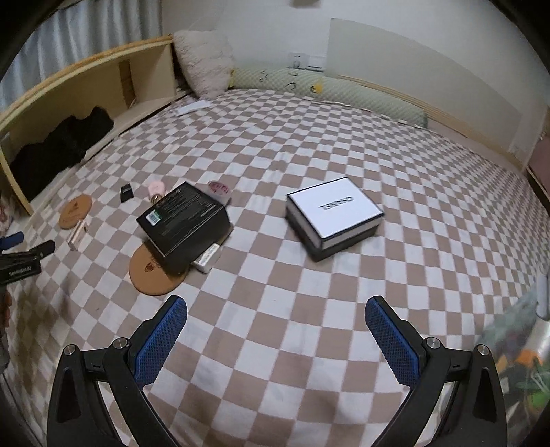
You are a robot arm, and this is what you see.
**The surface at 377,318 is how far from the camera? Give it in centimetres.**
9.3

**Could you figure out which of the surface at 402,181 and the surface at 179,279 is farther away?**
surface at 402,181

**Is the surface at 246,329 at a shallower depth than the surface at 340,73? Yes or no?**
yes

